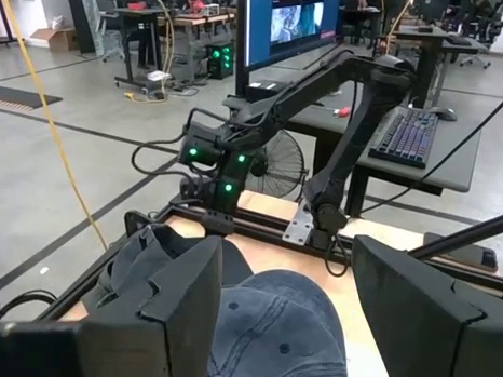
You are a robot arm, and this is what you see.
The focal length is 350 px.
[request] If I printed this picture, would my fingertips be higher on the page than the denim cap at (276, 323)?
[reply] yes
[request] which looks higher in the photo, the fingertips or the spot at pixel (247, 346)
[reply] the fingertips
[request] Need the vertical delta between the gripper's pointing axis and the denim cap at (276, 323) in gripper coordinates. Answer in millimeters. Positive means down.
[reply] 172
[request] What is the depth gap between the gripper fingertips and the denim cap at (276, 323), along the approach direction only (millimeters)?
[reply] 161
